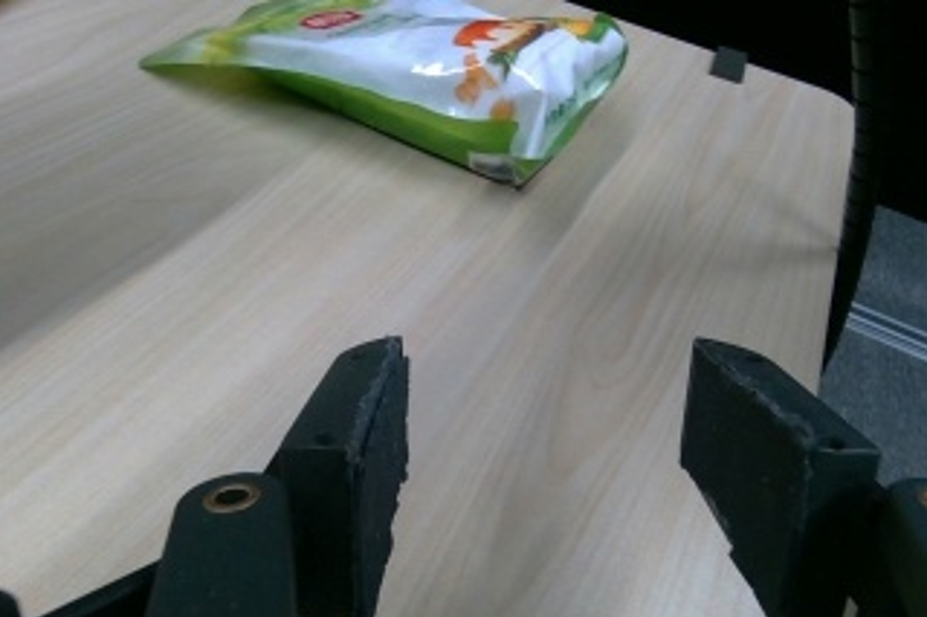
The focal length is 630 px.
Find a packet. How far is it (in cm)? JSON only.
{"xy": [482, 85], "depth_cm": 25.5}
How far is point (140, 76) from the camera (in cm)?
29.2
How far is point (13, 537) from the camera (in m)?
0.149
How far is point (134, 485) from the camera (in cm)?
16.2
